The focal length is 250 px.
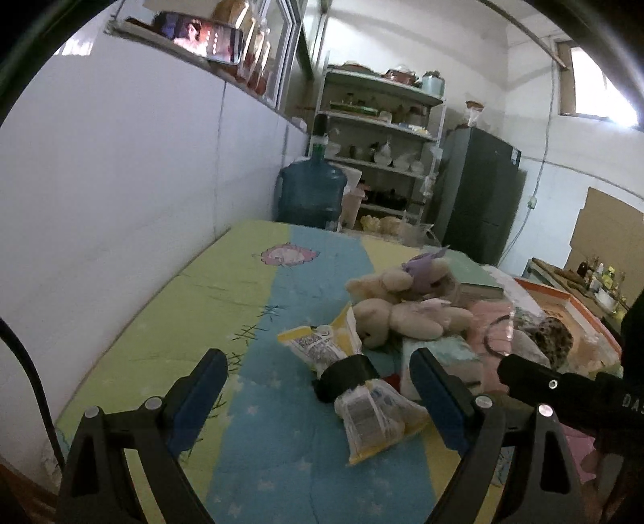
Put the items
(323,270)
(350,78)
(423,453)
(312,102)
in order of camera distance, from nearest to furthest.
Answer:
(423,453), (323,270), (350,78), (312,102)

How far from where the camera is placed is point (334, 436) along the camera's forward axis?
0.13 metres

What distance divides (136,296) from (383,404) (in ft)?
0.79

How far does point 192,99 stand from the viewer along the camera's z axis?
0.21 meters

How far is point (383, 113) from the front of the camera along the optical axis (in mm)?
1727

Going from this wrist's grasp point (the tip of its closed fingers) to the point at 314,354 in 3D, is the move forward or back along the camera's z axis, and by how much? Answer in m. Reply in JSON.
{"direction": "forward", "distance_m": 0.027}

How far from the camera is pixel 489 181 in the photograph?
5.032ft

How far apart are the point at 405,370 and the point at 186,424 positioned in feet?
0.45

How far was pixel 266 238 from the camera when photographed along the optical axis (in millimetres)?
396

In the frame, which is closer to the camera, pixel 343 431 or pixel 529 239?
pixel 343 431

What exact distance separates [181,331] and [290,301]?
0.11m

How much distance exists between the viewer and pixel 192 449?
0.348 ft

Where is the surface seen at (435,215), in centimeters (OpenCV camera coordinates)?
(102.8, -58.0, 196.4)

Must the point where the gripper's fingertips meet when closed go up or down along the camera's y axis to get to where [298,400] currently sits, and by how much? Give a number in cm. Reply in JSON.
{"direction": "down", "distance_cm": 4.6}

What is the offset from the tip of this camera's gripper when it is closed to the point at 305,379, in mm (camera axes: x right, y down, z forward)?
(-10, 37, 40)

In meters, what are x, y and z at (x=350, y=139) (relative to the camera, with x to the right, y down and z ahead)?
(0.265, -1.222, 1.864)

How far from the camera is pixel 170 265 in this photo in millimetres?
264

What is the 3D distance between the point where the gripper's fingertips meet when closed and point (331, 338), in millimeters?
37

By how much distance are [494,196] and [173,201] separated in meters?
2.20

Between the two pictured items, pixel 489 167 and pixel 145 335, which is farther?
pixel 489 167

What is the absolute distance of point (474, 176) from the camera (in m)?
1.54

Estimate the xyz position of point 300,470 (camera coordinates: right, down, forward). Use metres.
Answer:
(-0.011, 0.107, 0.110)

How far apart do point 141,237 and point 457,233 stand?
208.8 cm

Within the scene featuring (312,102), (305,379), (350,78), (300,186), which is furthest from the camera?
(312,102)

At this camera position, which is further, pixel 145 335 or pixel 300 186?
pixel 300 186

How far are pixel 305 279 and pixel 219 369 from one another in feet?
0.67

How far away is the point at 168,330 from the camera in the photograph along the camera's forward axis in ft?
0.61
